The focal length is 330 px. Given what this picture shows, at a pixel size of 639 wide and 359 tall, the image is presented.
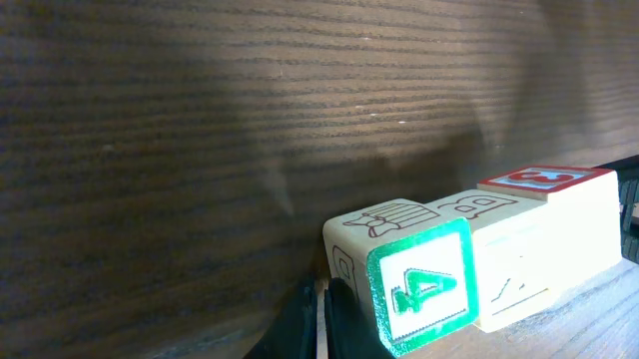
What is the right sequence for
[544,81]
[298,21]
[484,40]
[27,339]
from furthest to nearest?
[544,81] > [484,40] > [298,21] > [27,339]

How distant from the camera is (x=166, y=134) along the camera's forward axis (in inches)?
3.10

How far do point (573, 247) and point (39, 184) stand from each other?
0.143 metres

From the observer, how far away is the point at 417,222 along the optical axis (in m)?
0.083

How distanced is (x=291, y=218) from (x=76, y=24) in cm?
6.9

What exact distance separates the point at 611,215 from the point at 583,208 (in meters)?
0.016

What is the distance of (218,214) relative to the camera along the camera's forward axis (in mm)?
85

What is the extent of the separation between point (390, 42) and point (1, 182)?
0.372 feet

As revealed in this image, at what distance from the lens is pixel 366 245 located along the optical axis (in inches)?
2.97

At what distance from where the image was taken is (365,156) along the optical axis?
109 mm

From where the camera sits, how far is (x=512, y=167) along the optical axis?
0.503 ft

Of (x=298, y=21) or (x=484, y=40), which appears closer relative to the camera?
(x=298, y=21)

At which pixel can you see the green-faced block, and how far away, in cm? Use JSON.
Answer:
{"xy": [419, 289], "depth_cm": 7.7}

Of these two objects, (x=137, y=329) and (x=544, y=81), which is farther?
(x=544, y=81)

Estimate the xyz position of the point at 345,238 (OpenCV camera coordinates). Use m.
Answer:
(0.006, 0.015, 0.084)

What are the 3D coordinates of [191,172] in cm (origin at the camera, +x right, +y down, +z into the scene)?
(-3.3, -0.2, 8.2)

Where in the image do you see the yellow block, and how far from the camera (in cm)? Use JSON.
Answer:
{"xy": [524, 264], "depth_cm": 9.3}

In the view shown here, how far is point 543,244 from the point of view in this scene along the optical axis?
95 millimetres

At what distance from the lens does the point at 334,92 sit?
10.3cm
